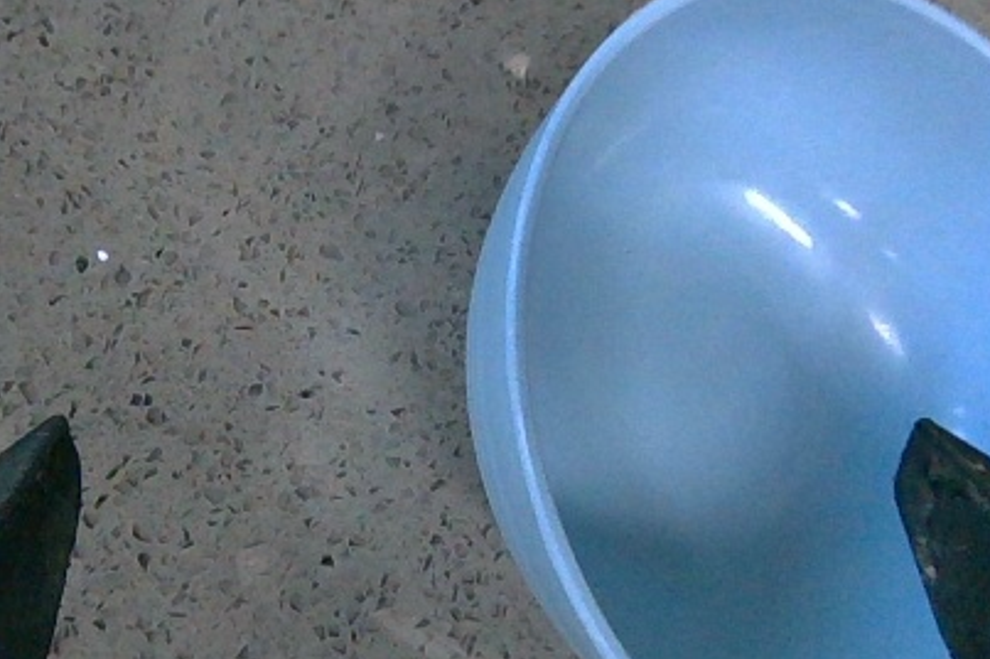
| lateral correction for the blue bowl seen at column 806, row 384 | Right. |
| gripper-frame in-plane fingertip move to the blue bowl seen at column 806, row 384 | 8.3 centimeters to the right / 6.3 centimeters down. |
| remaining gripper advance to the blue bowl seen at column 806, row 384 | 9.2 centimeters. |
